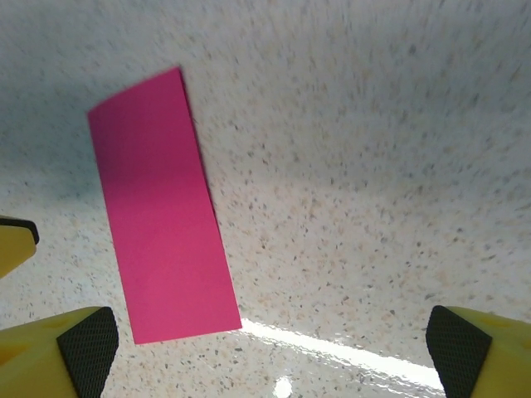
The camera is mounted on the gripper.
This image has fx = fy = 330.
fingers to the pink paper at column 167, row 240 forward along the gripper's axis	13.6 cm
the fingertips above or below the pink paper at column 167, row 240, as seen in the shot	Below
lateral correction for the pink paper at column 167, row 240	Left
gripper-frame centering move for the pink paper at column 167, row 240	Left: 7.6 cm, down: 6.0 cm
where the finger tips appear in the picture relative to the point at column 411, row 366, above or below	Above
